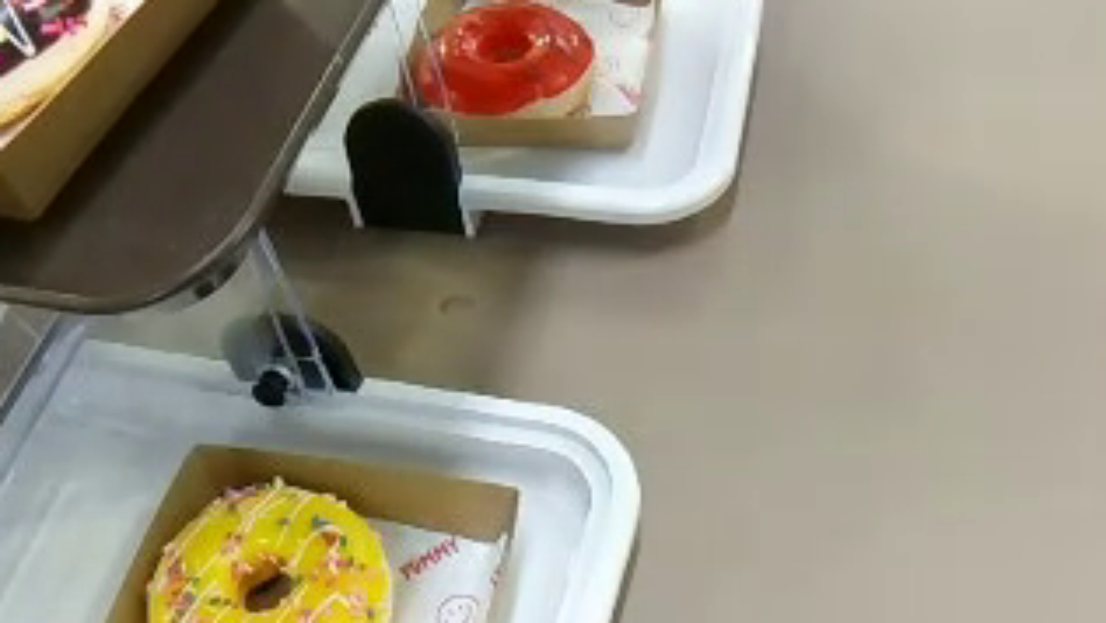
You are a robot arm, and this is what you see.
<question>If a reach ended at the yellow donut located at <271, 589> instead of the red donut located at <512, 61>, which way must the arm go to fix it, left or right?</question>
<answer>Right</answer>
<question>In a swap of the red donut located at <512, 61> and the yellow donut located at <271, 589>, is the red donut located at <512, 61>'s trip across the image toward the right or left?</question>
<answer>Left</answer>
